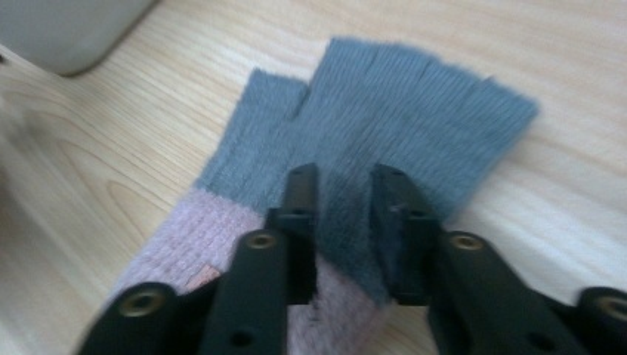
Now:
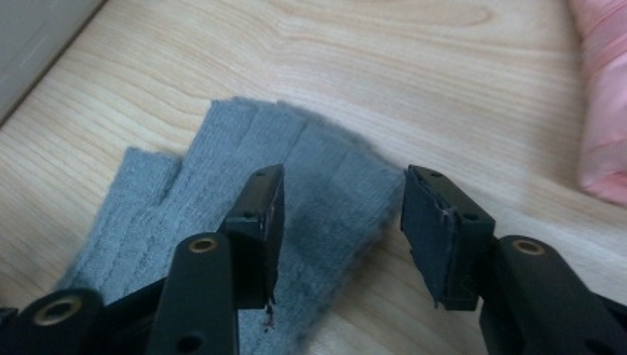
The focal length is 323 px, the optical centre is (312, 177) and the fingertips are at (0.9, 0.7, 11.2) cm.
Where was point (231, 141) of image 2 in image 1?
[358, 71]
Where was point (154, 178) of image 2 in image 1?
[287, 96]
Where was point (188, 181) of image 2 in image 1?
[320, 101]
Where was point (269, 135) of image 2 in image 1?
[396, 67]
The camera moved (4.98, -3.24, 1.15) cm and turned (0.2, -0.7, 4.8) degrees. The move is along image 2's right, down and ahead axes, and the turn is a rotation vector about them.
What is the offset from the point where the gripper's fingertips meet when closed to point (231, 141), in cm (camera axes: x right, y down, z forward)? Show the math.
In image 1: (358, 71)
Lens distortion: small
Corrected for the turn = (358, 71) rotated by (-0.2, 0.7, -4.8) degrees = (353, 68)
Parallax in x = 353 - 231 = 122 px
Pixels from centre = 353 - 312 = 41 px
Depth = (focal length * move right - pixels from centre * move ahead) / parallax = (323 * 4.98 - 41 * 1.15) / 122 = (1608.54 - 47.15) / 122 = 1561.39 / 122 = 12.8 cm
Right of the camera = (x - centre x) * depth / focal length = (231 - 312) * 12.8 / 323 = -3.2 cm
Down from the camera = (y - centre y) * depth / focal length = (141 - 177) * 12.8 / 323 = -1.4 cm
From the fingertips = (right, down, depth) - fingertips = (-3.2, -1.4, 12.8) - (0.9, 0.7, 11.2) = (-4.1, -2.1, 1.6) cm
Between the fingers? no
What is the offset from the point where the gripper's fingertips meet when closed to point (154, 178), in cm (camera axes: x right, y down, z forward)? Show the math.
In image 1: (287, 96)
Lens distortion: small
Corrected for the turn = (287, 96) rotated by (-0.2, 0.7, -4.8) degrees = (284, 99)
Parallax in x = 284 - 154 = 130 px
Pixels from centre = 284 - 312 = -28 px
Depth = (focal length * move right - pixels from centre * move ahead) / parallax = (323 * 4.98 - (-28) * 1.15) / 130 = (1608.54 - (-32.2)) / 130 = 1640.74 / 130 = 12.6 cm
Right of the camera = (x - centre x) * depth / focal length = (154 - 312) * 12.6 / 323 = -6.2 cm
Down from the camera = (y - centre y) * depth / focal length = (178 - 177) * 12.6 / 323 = 0.0 cm
From the fingertips = (right, down, depth) - fingertips = (-6.2, 0.0, 12.6) - (0.9, 0.7, 11.2) = (-7.1, -0.7, 1.4) cm
Between the fingers? no
